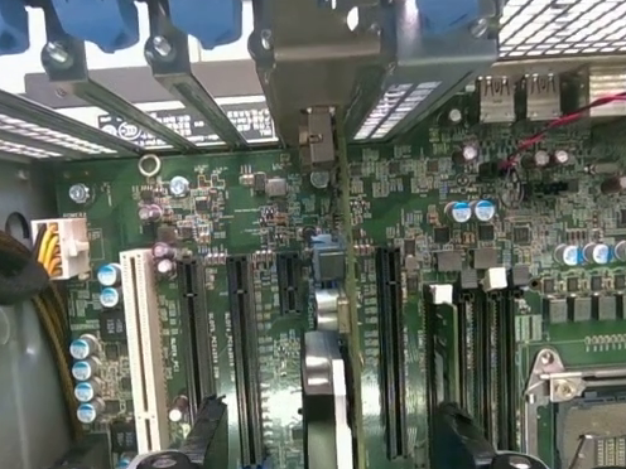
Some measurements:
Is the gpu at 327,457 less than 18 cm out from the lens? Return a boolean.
True

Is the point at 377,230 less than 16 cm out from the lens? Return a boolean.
False

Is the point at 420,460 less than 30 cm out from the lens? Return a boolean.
True

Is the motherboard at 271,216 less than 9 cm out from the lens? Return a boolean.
False

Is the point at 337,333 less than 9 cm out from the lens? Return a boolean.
False

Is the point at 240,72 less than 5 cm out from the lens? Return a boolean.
False

